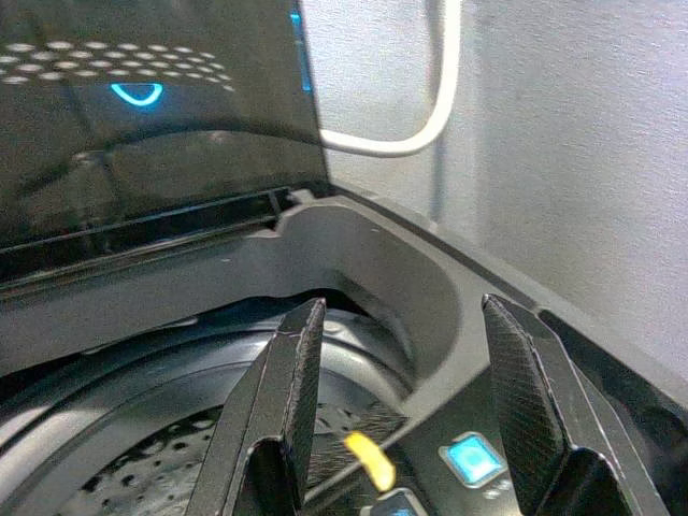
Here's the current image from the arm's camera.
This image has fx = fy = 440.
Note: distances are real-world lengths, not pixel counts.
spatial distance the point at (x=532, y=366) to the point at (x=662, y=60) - 58.3 cm
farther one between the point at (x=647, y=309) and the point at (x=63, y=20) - the point at (x=647, y=309)
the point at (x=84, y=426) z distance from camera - 43.6 cm
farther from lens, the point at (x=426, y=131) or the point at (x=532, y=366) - the point at (x=426, y=131)
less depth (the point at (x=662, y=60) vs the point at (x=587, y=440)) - the point at (x=587, y=440)
